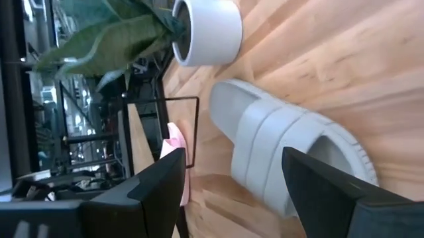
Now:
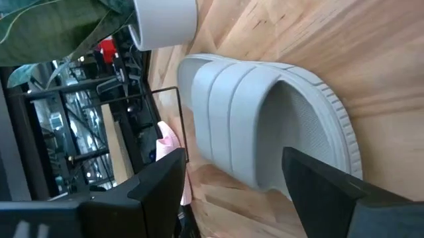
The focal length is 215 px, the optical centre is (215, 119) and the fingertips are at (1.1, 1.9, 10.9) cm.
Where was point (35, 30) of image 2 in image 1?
[109, 45]
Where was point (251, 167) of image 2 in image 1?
[285, 199]
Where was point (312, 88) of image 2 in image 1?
[349, 147]
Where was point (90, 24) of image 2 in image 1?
[148, 40]
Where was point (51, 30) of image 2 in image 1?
[119, 45]
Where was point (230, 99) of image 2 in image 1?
[278, 138]
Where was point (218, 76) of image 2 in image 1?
[268, 116]
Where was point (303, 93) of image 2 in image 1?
[342, 150]
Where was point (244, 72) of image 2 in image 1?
[293, 119]
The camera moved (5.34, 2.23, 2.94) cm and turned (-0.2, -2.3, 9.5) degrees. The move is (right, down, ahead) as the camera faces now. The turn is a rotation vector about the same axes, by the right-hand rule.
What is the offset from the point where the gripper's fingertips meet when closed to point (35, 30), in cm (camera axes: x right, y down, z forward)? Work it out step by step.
In image 1: (109, 45)
Lens distortion: small
Without the rotation = (109, 45) rotated by (0.2, 2.3, -9.5) degrees = (109, 63)
Shift in x = 109 - 35 = 74 px
Pixels from centre = 109 - 215 = -106 px
Depth = (focal length * move right - pixels from centre * move ahead) / shift = (215 * 5.34 - (-106) * 2.94) / 74 = (1148.1 - (-311.64)) / 74 = 1459.74 / 74 = 19.7 cm
Right of the camera ~ -16.8 cm
Down from the camera ~ -8.3 cm
Offset = (right, down, depth) - fingertips = (-16.8, -8.3, 19.7) - (1.1, 1.9, 10.9) = (-17.9, -10.2, 8.8) cm
Between the fingers? no
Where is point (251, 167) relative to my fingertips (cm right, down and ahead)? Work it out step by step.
In image 1: (285, 199)
Lens distortion: small
Without the rotation = (285, 199) rotated by (0.2, 2.3, -9.5) degrees = (307, 186)
Shift in x = 307 - 251 = 56 px
Pixels from centre = 307 - 215 = 92 px
Depth = (focal length * move right - pixels from centre * move ahead) / shift = (215 * 5.34 - 92 * 2.94) / 56 = (1148.1 - 270.48) / 56 = 877.62 / 56 = 15.7 cm
Right of the camera = (x - centre x) * depth / focal length = (251 - 215) * 15.7 / 215 = 2.6 cm
Down from the camera = (y - centre y) * depth / focal length = (167 - 119) * 15.7 / 215 = 3.5 cm
Offset = (right, down, depth) - fingertips = (2.6, 3.5, 15.7) - (1.1, 1.9, 10.9) = (1.5, 1.6, 4.8) cm
Between the fingers? no
